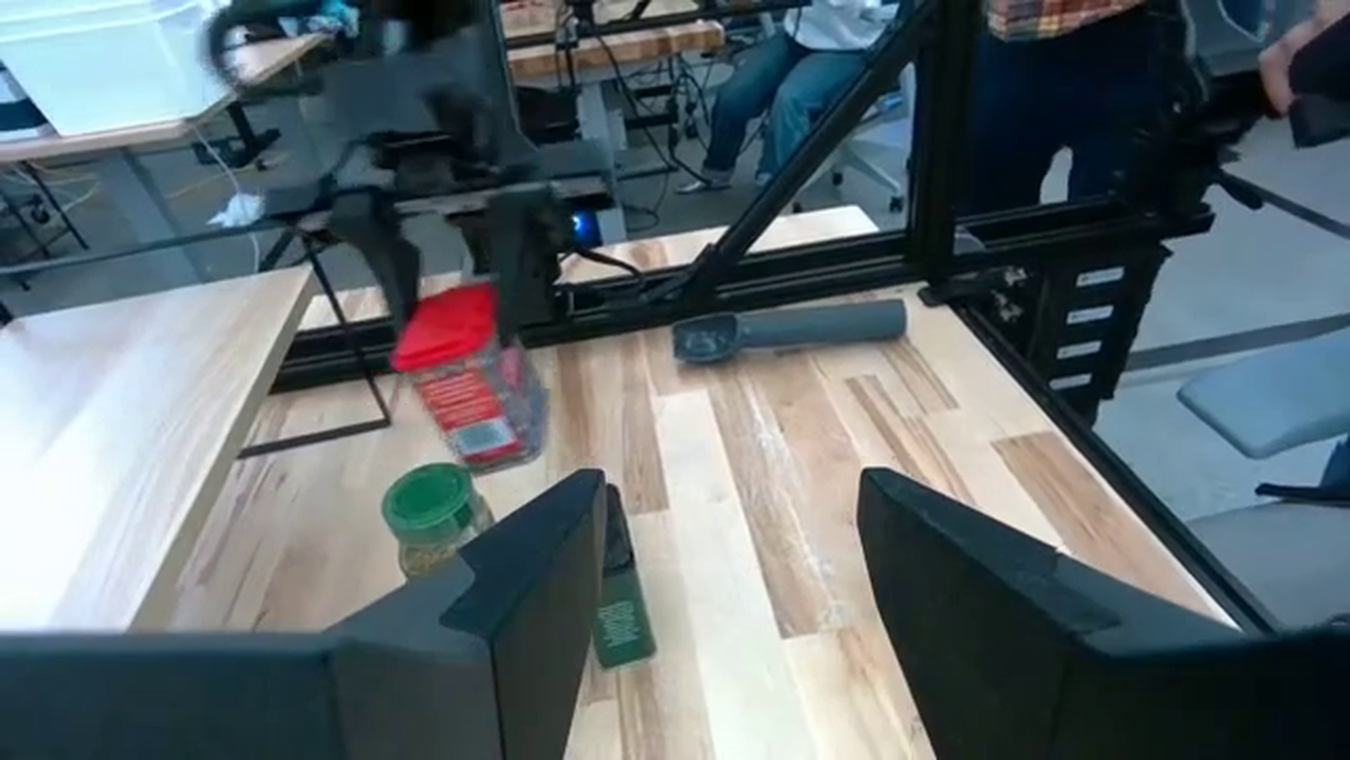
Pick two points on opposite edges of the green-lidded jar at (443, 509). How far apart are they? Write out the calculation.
Actual span ≈ 4.0 cm
Edges: (396, 533), (475, 494)
Span in pixels = √((475 − 396)² + (533 − 494)²) = 88 px
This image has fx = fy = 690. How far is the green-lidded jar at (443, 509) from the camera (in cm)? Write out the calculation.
Distance = focal length × actual span / span in pixels = 690 × 4.0 / 88 = 31.4 cm
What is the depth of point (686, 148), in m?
3.30
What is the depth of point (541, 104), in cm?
221.2
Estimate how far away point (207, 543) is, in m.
0.48
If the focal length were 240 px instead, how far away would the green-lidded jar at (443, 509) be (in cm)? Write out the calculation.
Distance = focal length × actual span / span in pixels = 240 × 4.0 / 88 = 10.9 cm
